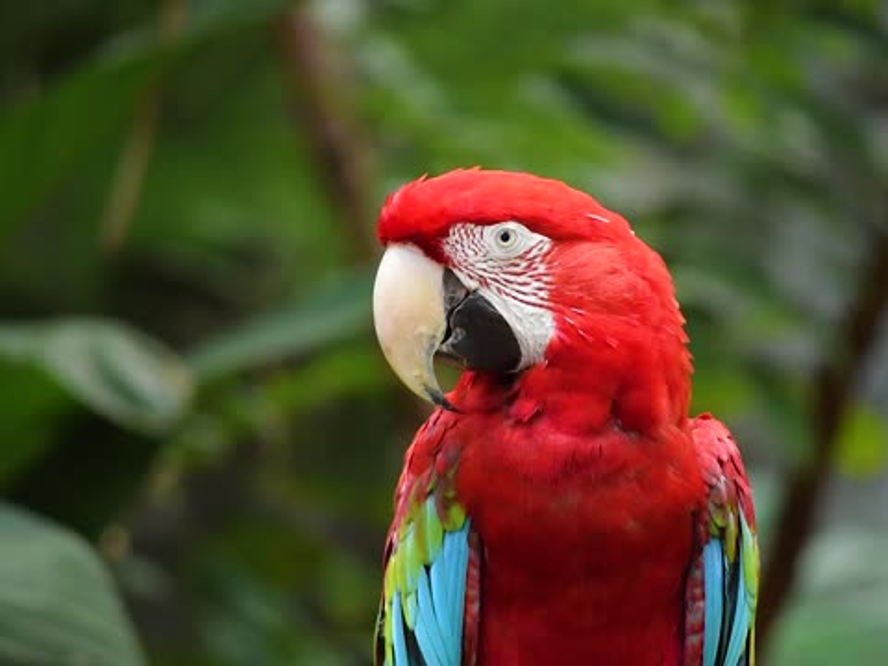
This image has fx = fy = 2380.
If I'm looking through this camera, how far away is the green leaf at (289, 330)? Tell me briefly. I'd say 5.3 feet.
